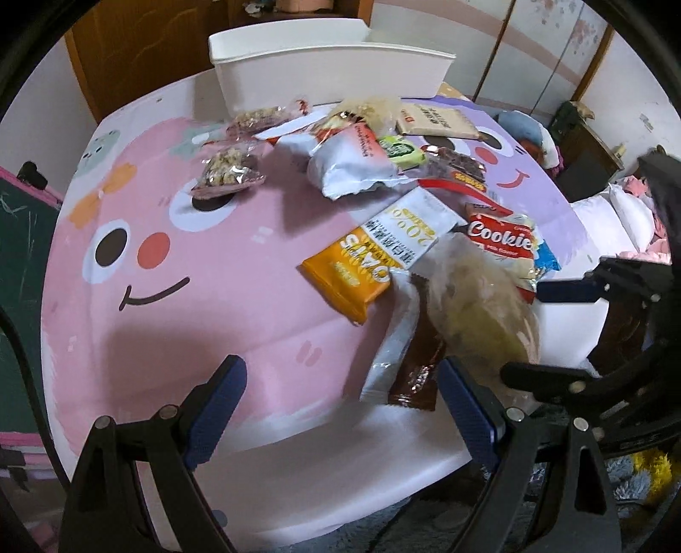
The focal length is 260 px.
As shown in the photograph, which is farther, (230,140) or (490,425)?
(230,140)

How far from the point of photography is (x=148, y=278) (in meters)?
0.16

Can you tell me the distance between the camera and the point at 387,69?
228 mm

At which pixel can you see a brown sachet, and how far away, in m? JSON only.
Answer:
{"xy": [419, 366], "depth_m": 0.138}

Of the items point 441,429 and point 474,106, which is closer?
point 441,429

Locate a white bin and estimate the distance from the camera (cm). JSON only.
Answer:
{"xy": [332, 72], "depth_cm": 21.5}

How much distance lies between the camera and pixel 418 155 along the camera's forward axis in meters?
0.20

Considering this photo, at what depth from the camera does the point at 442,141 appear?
0.816ft

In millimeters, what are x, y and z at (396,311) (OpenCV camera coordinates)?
(33, 13, 147)

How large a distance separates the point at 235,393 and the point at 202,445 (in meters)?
0.03

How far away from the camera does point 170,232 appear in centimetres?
17.5

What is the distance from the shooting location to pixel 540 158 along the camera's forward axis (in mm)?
1080

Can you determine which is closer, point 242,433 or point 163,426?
point 163,426

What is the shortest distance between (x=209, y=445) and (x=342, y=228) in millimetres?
158

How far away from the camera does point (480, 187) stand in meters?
0.18

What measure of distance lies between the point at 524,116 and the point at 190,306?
5.938 ft

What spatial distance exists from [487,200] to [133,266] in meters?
0.29

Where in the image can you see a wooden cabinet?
[141,51]

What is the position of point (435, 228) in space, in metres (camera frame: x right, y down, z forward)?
(0.067, -0.042, 0.170)

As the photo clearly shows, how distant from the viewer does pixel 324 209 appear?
0.19 meters
